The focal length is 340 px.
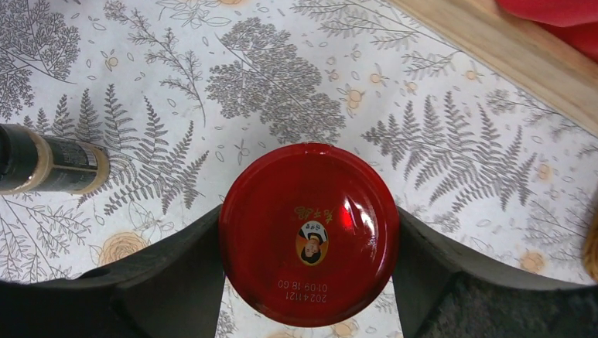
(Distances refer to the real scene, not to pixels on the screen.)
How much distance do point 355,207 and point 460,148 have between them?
210 millimetres

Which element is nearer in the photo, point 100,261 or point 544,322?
point 544,322

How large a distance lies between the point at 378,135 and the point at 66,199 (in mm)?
256

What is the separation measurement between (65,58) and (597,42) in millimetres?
402

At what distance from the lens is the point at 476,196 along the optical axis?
284 mm

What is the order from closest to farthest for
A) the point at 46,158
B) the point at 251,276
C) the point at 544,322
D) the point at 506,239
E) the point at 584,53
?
the point at 544,322 < the point at 251,276 < the point at 46,158 < the point at 584,53 < the point at 506,239

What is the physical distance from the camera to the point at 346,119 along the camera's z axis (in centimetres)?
28.5

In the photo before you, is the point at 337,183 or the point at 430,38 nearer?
the point at 337,183

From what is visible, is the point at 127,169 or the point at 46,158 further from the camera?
the point at 127,169

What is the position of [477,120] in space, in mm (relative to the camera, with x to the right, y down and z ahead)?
(158, -43, 290)

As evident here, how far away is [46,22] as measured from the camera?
28.0cm

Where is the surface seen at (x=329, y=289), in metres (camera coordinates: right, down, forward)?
(0.011, 0.042, 0.115)

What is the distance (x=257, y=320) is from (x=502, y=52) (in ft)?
0.96

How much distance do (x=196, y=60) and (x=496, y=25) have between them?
0.781ft

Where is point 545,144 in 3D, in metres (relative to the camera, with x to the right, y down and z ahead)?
(0.221, -0.022, 0.291)

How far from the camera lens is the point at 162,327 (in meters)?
0.08

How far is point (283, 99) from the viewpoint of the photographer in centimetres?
28.4

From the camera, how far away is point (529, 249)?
0.924 feet

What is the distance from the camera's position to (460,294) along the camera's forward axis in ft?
0.24

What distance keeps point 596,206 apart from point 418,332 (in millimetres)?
295

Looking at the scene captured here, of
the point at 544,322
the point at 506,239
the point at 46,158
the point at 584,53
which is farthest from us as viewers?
the point at 506,239

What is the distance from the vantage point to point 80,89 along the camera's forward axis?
0.907ft

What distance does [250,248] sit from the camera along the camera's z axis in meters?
0.12
